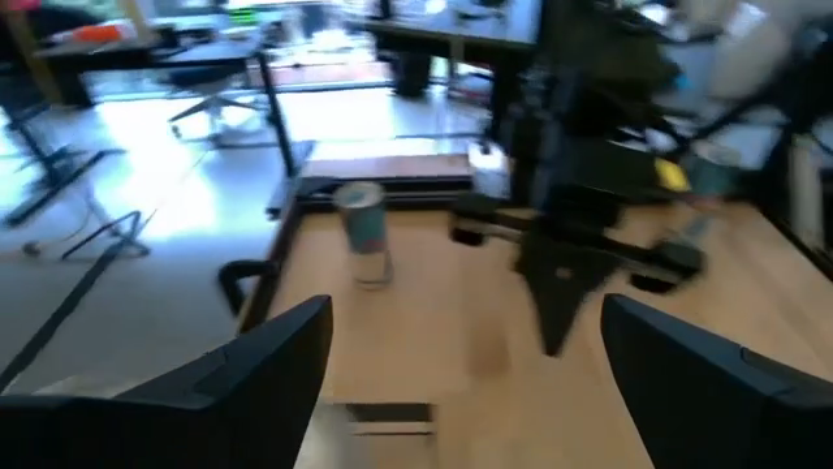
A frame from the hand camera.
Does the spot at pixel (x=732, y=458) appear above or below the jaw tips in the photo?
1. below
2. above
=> 1
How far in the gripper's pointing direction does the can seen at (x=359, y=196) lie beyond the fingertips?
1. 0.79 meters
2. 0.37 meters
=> 2
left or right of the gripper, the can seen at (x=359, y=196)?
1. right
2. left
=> 2
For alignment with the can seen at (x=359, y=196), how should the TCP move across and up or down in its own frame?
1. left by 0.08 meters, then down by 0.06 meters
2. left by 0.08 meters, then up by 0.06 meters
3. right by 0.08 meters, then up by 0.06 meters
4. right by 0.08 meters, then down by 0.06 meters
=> 1
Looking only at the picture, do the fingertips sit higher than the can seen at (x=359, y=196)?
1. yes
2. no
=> 2
